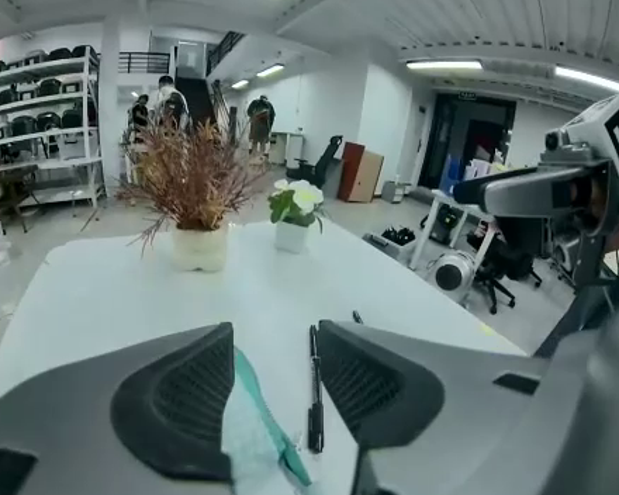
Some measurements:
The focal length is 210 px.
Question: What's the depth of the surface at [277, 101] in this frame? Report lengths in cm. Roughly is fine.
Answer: 384 centimetres.

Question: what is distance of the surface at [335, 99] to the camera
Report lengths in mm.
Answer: Depth: 3103 millimetres.

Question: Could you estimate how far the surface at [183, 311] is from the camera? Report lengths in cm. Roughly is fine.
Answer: I'd say 25 centimetres.

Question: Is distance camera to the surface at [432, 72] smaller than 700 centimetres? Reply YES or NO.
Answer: YES.

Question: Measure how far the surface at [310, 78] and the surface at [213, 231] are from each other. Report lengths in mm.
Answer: roughly 4285 millimetres

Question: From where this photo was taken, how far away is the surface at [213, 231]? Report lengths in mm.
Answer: Maybe 301 millimetres.

